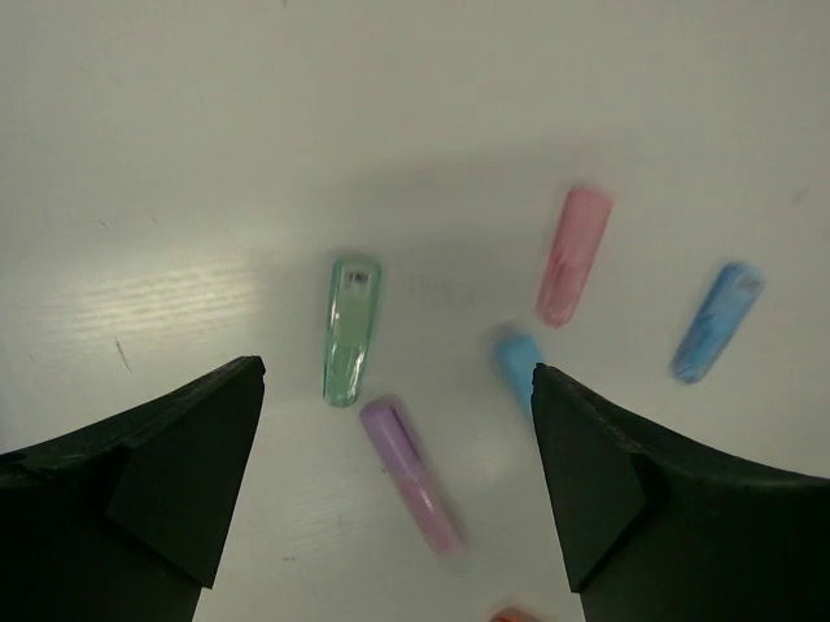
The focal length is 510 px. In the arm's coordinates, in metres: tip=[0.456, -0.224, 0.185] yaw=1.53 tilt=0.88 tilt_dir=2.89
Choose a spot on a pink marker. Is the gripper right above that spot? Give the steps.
Pink marker: pixel (586, 210)
Spot straight below the gripper: (344, 339)
Error right in the picture ≈ 0.144 m
Error up in the picture ≈ 0.077 m
Picture right, in the arm's axes = (cos(yaw), sin(yaw)) = (cos(1.53), sin(1.53)) = (0.041, 0.999)
Picture up, in the arm's axes = (-sin(yaw), cos(yaw)) = (-0.999, 0.041)
Move = error right * picture right + error up * picture up = 0.144 * (0.041, 0.999) + 0.077 * (-0.999, 0.041) = (-0.071, 0.147) m
Goal = tip + move = (0.456, -0.224) + (-0.071, 0.147) = (0.385, -0.077) m
Length of the move = sqrt((-0.071)^2 + 0.147^2) = 0.163 m
Lined up (within 0.02 m)? 0.163 >= 0.02, so no
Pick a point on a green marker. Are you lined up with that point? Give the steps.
Green marker: pixel (355, 272)
Spot straight below the gripper: (344, 339)
Error right in the picture ≈ 0.005 m
Error up in the picture ≈ 0.037 m
Picture right, in the arm's axes = (cos(yaw), sin(yaw)) = (cos(1.53), sin(1.53)) = (0.041, 0.999)
Picture up, in the arm's axes = (-sin(yaw), cos(yaw)) = (-0.999, 0.041)
Move = error right * picture right + error up * picture up = 0.005 * (0.041, 0.999) + 0.037 * (-0.999, 0.041) = (-0.037, 0.007) m
Goal = tip + move = (0.456, -0.224) + (-0.037, 0.007) = (0.419, -0.217) m
Length of the move = sqrt((-0.037)^2 + 0.007^2) = 0.038 m
Lined up (within 0.02 m)? 0.038 >= 0.02, so no
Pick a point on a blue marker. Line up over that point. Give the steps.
Blue marker: pixel (735, 290)
Spot straight below the gripper: (344, 339)
Error right in the picture ≈ 0.249 m
Error up in the picture ≈ 0.030 m
Picture right, in the arm's axes = (cos(yaw), sin(yaw)) = (cos(1.53), sin(1.53)) = (0.041, 0.999)
Picture up, in the arm's axes = (-sin(yaw), cos(yaw)) = (-0.999, 0.041)
Move = error right * picture right + error up * picture up = 0.249 * (0.041, 0.999) + 0.030 * (-0.999, 0.041) = (-0.020, 0.250) m
Goal = tip + move = (0.456, -0.224) + (-0.020, 0.250) = (0.436, 0.026) m
Length of the move = sqrt((-0.020)^2 + 0.250^2) = 0.251 m
Already lined up (within 0.02 m)? 0.251 >= 0.02, so no
